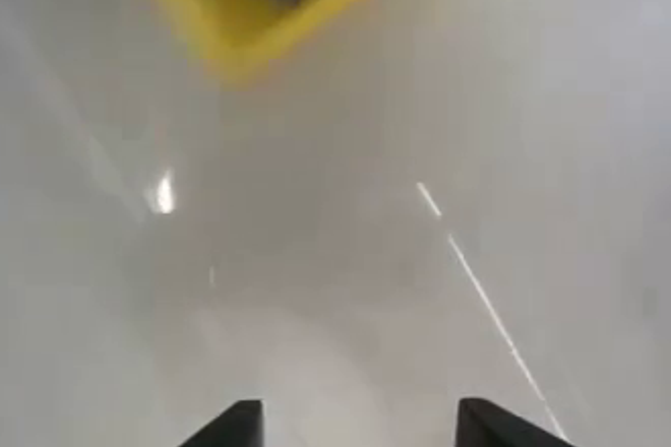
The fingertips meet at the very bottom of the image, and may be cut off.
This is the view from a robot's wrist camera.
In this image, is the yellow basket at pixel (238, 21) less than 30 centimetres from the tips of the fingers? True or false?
true

